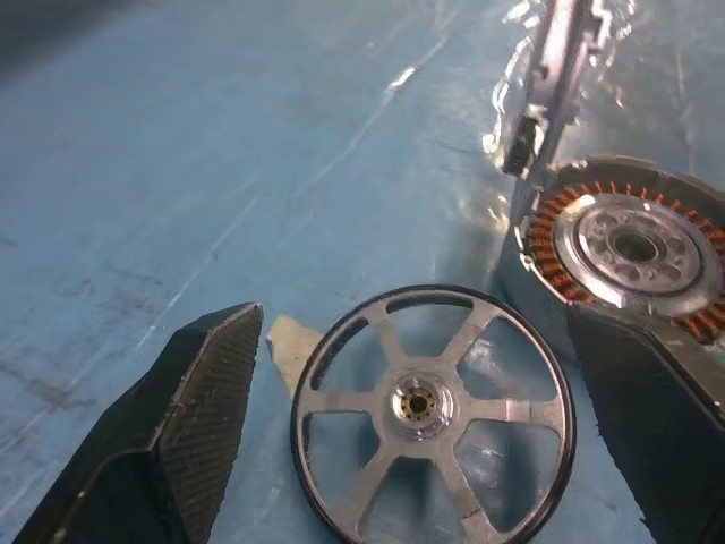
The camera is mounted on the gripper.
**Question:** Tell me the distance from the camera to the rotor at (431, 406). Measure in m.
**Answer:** 0.126 metres

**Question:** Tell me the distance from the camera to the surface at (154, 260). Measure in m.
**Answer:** 0.204 metres

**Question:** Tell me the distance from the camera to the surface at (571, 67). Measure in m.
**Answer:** 0.118 metres

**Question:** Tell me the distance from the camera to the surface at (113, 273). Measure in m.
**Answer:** 0.200 metres

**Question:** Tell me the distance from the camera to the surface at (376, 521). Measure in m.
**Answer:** 0.134 metres

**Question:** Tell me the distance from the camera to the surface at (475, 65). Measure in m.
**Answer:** 0.304 metres

